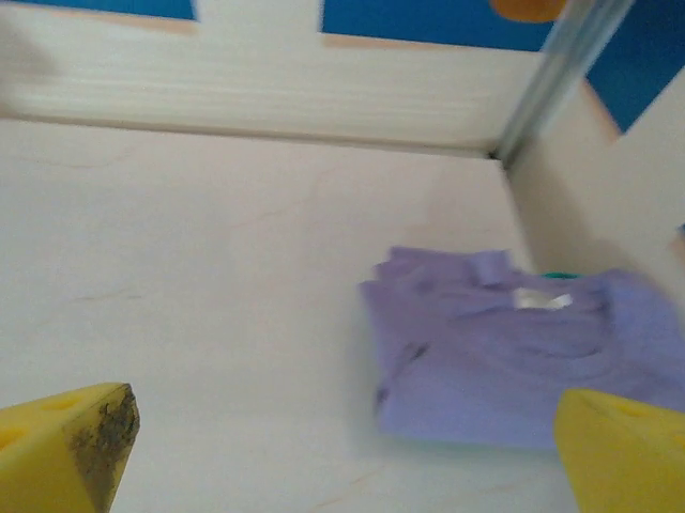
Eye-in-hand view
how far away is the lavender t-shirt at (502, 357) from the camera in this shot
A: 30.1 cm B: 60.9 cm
A
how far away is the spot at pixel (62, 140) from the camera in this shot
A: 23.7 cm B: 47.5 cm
B
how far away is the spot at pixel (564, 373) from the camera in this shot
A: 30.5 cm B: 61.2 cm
A
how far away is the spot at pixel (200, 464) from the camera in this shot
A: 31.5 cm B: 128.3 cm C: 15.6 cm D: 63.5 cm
A
